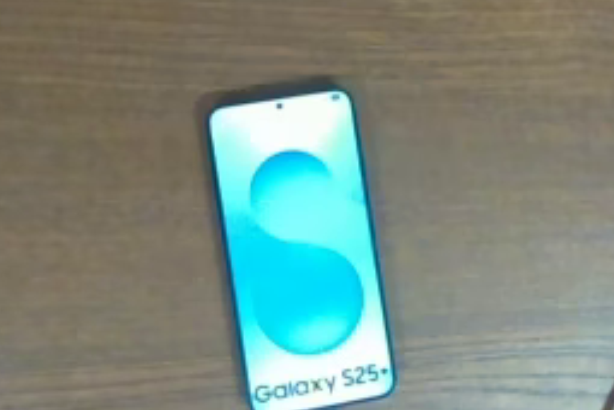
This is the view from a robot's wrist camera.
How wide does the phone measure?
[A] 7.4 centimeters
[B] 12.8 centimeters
[A]
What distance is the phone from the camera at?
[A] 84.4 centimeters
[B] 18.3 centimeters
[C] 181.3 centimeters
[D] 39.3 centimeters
[D]
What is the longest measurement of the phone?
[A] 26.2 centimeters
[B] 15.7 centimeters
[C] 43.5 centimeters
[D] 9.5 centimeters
[B]
